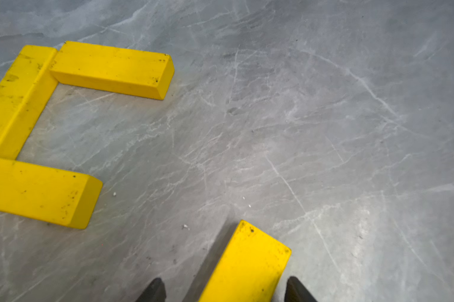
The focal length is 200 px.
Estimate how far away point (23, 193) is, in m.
0.12
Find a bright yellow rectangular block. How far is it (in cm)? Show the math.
Position in the image: (54, 196)
Edges: (17, 214), (28, 163)
Apparent size = √((28 − 17)² + (214 − 163)²) = 52 px
Physical size ≈ 3.0 cm
Depth = focal length × physical size / apparent size = 200 × 3.0 / 52 = 11.5 cm
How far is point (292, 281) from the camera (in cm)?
8.9
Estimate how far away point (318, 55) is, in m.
0.16
